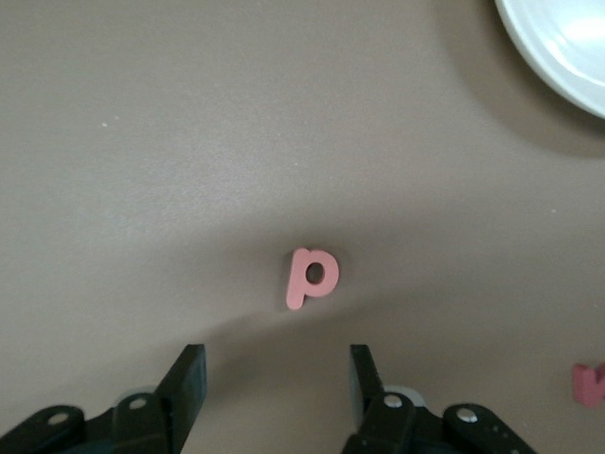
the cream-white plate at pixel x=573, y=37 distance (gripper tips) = 24.2 cm
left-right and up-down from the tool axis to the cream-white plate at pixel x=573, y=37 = right: 16.7 cm and up: 15.8 cm
